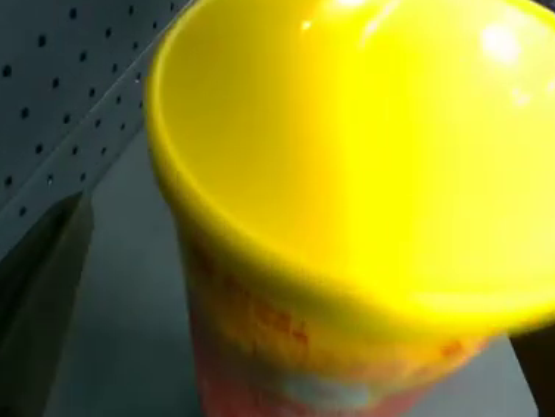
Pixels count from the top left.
Prompt: From the camera, how far is the spot at (111, 153)? A rough figure will do.
Response: 13 in

Prompt: Camera-to-spot at (50, 22) range? A rough figure will do.
Response: 9 in

Prompt: Distance from camera to the spot at (39, 385): does it exceed 2.3 in? True or false?
Response: true

Prompt: So which is further, the spot at (178, 391) or the spot at (112, 15)?
Response: the spot at (112, 15)

Prompt: Camera-to-spot at (167, 366) range? A rough figure will do.
Response: 9 in

Prompt: depth from camera for the spot at (156, 335)
A rough figure will do.
Response: 10 in

Prompt: Distance of the spot at (167, 366) relative to the spot at (50, 22)? A rough figure will do.
Response: 7 in

Prompt: How far off is the spot at (39, 385) from the spot at (178, 391)? A rough figure will do.
Response: 6 in

